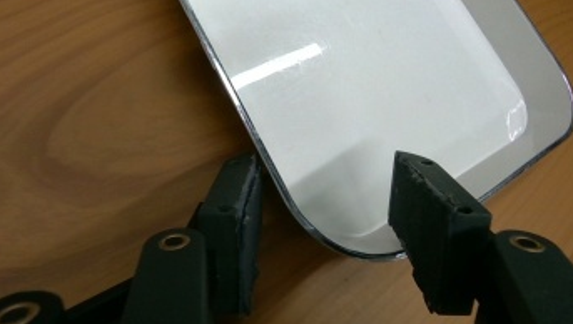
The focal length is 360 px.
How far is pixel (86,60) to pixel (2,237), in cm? approximately 5.5 cm
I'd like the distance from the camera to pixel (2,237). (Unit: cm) approximately 9.2 cm
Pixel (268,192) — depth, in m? approximately 0.106 m
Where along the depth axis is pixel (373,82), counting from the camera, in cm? approximately 14.1 cm
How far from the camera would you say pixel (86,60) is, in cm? approximately 11.3 cm
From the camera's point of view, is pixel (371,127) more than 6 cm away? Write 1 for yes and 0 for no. 1
